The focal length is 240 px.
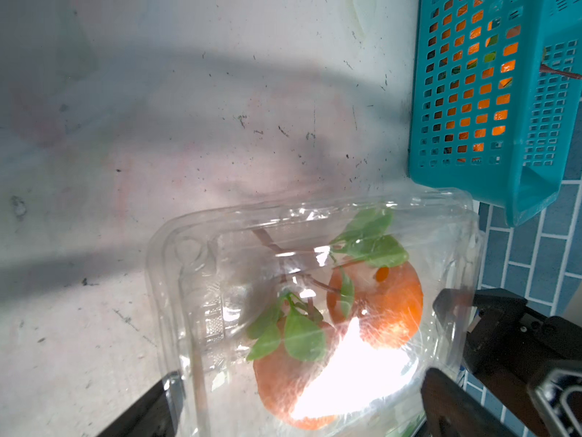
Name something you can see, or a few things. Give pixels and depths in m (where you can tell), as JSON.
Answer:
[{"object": "pale tabletop", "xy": [150, 151], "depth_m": 0.127}, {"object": "clear plastic clamshell box", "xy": [174, 272]}]

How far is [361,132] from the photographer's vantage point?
0.222 meters

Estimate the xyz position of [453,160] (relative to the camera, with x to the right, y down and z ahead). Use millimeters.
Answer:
(155, -51, 227)

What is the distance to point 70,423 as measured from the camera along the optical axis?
118 millimetres

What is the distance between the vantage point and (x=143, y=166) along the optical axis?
0.126 metres

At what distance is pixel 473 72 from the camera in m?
0.205

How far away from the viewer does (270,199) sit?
17.2 cm

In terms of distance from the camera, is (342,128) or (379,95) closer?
(342,128)

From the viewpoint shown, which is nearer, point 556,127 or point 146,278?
point 146,278

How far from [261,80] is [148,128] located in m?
0.072

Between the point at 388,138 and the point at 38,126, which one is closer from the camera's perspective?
the point at 38,126

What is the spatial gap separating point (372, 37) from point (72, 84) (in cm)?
21.4

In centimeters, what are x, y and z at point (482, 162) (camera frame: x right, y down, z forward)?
(16.5, -4.4, 20.3)

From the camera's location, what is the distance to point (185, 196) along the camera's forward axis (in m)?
0.139

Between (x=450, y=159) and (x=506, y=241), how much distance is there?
0.423 metres

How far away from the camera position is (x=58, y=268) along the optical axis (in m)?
0.111

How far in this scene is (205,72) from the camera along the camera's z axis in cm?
13.9

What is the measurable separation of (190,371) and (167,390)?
0.068 m
